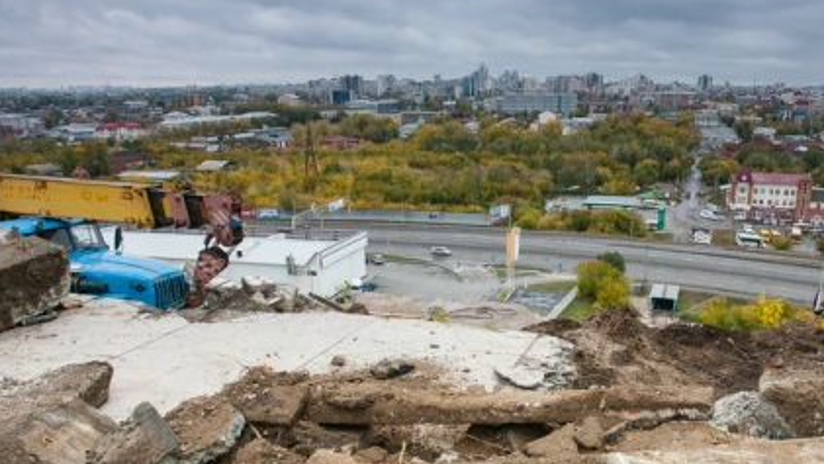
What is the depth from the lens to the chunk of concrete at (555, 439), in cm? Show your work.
Edges: (523, 450), (576, 440)
Physical size across the view: about 33.5 cm
Size in the image = sqrt((576 - 523)^2 + (450 - 440)^2) = 54 px
Focal length: about 650 px
Distance = focal length * physical size / size in the image = 650 * 33.5 / 54 = 403.2 cm
